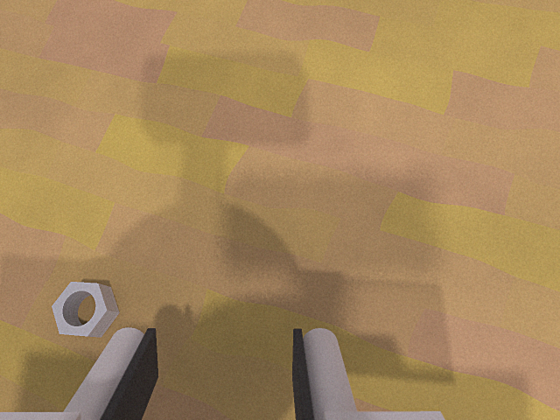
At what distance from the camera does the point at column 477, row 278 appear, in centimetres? It's about 13.4 centimetres away.
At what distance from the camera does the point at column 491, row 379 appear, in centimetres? It's about 12.5 centimetres away.
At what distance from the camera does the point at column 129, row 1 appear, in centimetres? It's about 18.5 centimetres away.
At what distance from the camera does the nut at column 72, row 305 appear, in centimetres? It's about 14.3 centimetres away.
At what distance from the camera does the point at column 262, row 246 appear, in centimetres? It's about 14.5 centimetres away.
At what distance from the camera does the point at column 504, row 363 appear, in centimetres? It's about 12.6 centimetres away.
